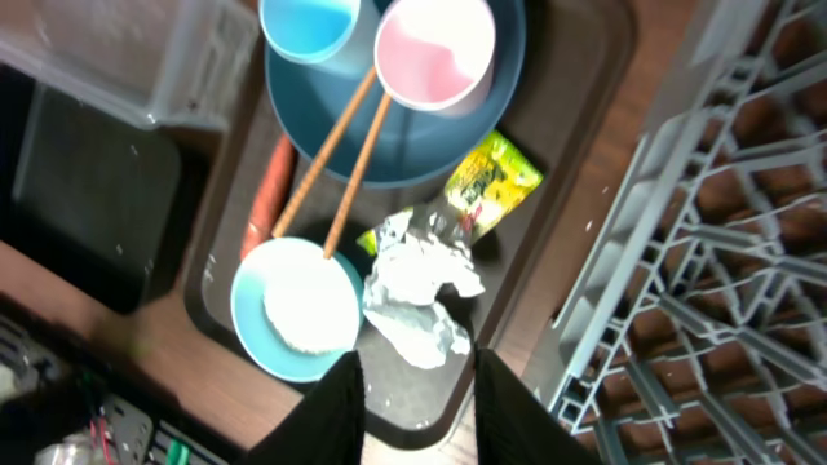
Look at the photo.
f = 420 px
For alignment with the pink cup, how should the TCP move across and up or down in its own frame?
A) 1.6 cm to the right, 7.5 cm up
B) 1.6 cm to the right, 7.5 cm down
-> A) 1.6 cm to the right, 7.5 cm up
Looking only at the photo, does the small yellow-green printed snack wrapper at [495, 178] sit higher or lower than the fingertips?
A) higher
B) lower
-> A) higher
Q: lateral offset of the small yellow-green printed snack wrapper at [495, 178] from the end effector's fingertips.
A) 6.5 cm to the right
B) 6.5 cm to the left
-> A) 6.5 cm to the right
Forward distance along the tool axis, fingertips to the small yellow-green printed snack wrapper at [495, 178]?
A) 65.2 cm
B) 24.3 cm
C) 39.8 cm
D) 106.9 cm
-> B) 24.3 cm
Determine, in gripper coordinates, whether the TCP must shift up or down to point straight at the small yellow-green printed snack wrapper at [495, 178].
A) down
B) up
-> A) down
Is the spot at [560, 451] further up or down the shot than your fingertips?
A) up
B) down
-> B) down
